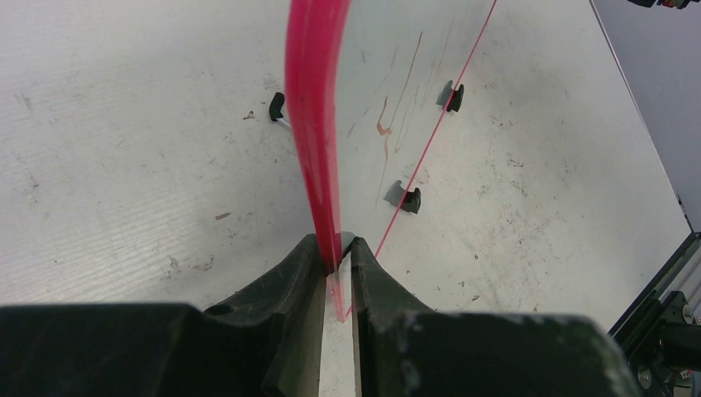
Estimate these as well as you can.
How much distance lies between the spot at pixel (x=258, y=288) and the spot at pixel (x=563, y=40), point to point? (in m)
approx 0.655 m

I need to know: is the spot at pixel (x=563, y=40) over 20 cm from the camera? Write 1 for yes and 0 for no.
1

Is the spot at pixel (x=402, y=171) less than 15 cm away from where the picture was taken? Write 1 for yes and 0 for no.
0

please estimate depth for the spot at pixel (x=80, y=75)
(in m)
Roughly 0.265 m from the viewpoint.

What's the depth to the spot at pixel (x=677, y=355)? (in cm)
48.5 cm, roughly.

